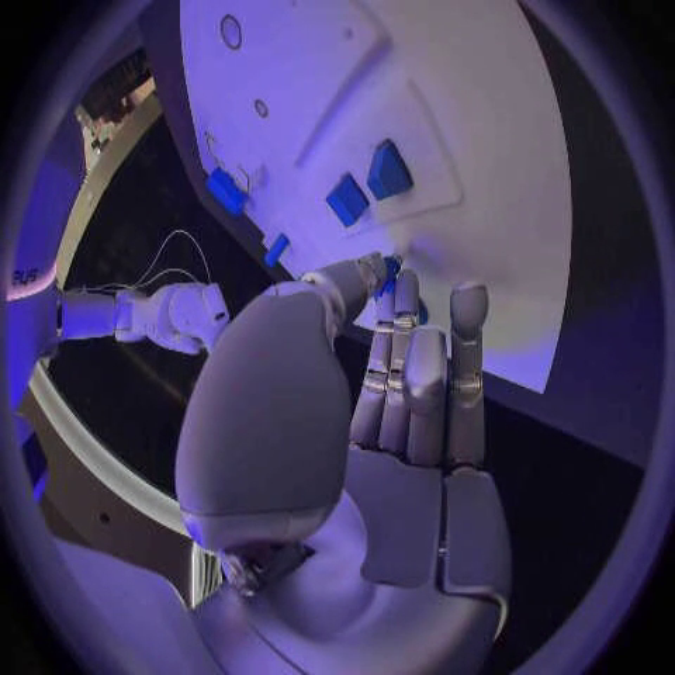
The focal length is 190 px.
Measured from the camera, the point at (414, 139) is 7cm away.
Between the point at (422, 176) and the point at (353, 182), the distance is 5cm.
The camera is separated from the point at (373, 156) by 8cm.
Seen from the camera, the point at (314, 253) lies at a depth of 24cm.
